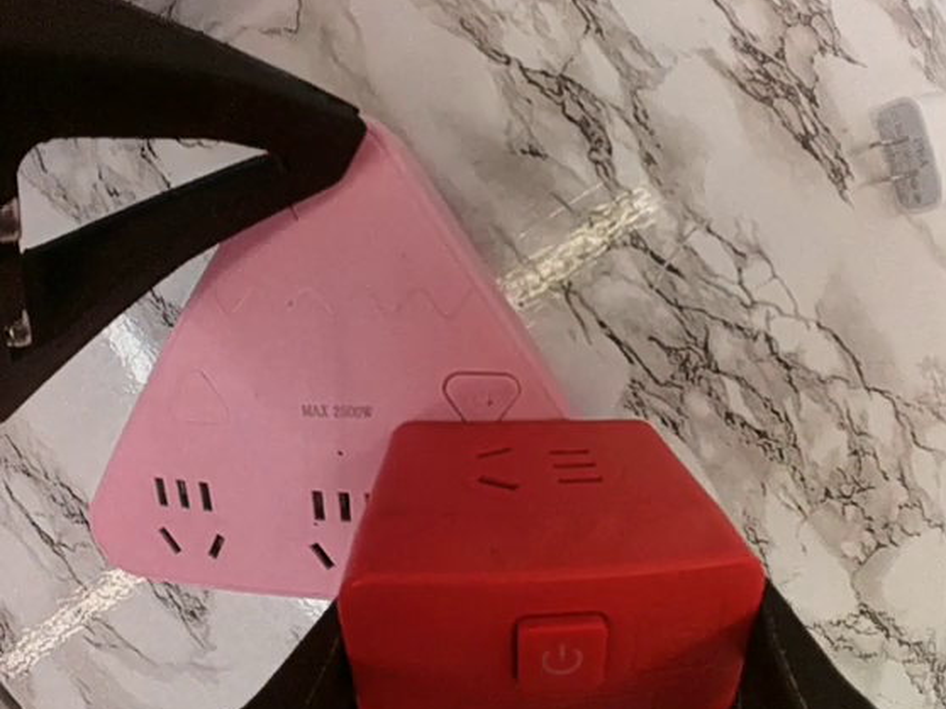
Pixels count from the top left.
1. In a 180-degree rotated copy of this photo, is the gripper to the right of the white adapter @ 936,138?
yes
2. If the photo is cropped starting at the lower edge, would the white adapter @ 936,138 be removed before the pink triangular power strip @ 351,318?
no
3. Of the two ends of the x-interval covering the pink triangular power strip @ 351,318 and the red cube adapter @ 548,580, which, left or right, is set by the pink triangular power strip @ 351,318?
left
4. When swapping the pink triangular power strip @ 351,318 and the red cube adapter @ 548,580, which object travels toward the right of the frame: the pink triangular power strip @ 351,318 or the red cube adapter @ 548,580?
the pink triangular power strip
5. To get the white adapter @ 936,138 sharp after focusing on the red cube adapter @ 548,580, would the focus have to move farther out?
yes
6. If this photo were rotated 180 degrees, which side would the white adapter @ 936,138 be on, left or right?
left
